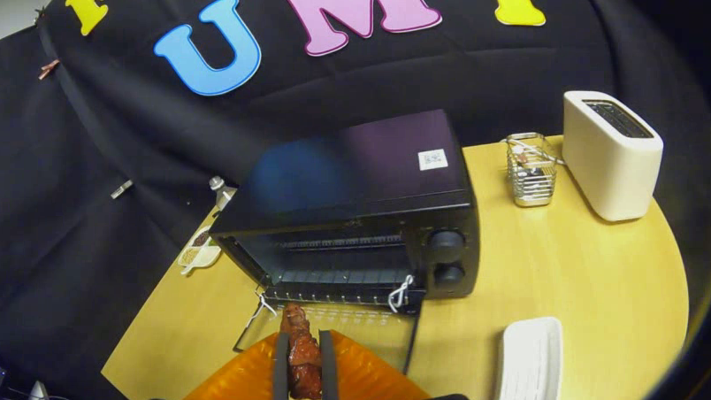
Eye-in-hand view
The vector from the oven door at (345, 326) to the orange mat at (369, 378) has a length of 12 inches.
A straight line from the spot at pixel (174, 284) to the toaster oven at (358, 218) would be 23 inches long.
Of the spot at pixel (329, 395) and the oven door at (345, 326), the camera is closer to the spot at pixel (329, 395).
Comparing the toaster oven at (358, 218) and the orange mat at (369, 378), the more distant object is the toaster oven.
The camera is separated from the spot at pixel (351, 334) by 14 inches.
The distance separating the spot at pixel (164, 344) and the spot at pixel (536, 208) is roughly 30 inches.
